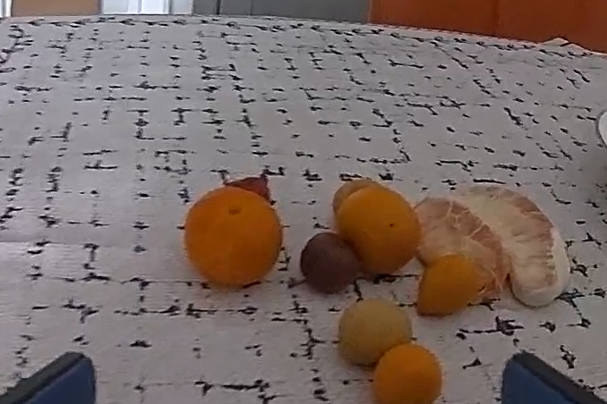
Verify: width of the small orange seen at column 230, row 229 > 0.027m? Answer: yes
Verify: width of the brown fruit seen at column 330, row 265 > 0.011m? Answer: yes
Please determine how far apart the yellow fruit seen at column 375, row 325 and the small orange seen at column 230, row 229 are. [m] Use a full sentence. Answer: In the real scene, the yellow fruit seen at column 375, row 325 and the small orange seen at column 230, row 229 are separated by 0.070m, point to point.
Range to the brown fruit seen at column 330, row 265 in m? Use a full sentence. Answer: The brown fruit seen at column 330, row 265 is at a depth of 0.280m.
